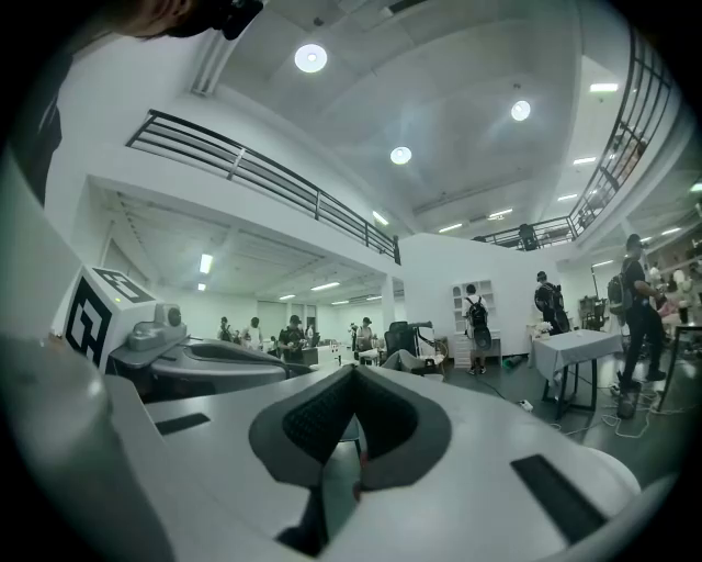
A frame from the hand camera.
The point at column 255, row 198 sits 2035 millimeters from the camera.
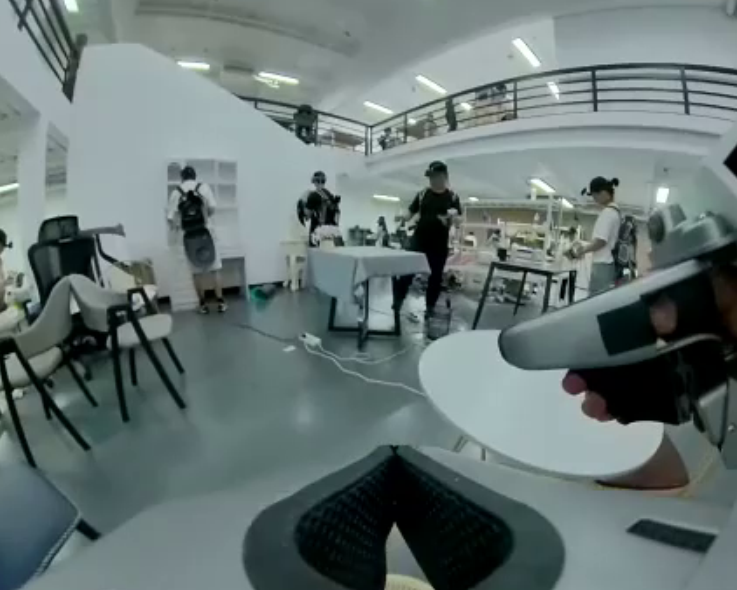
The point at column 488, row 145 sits 4299 millimeters from the camera.
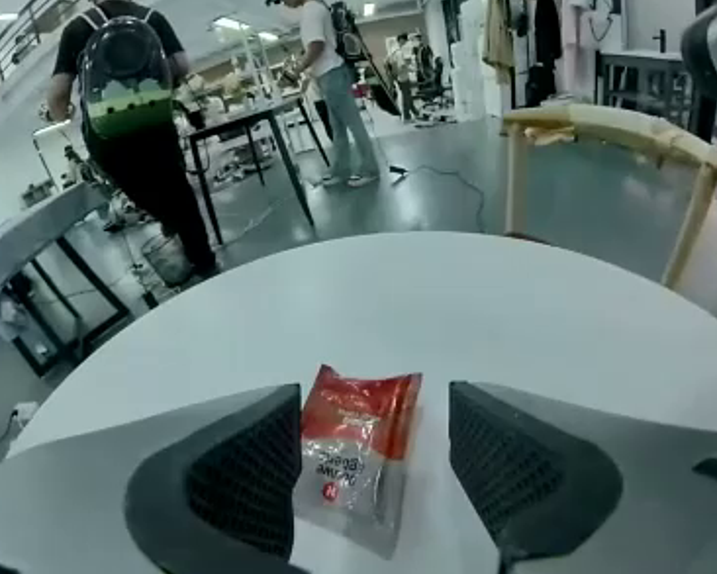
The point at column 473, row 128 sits 3385 millimeters from the camera.
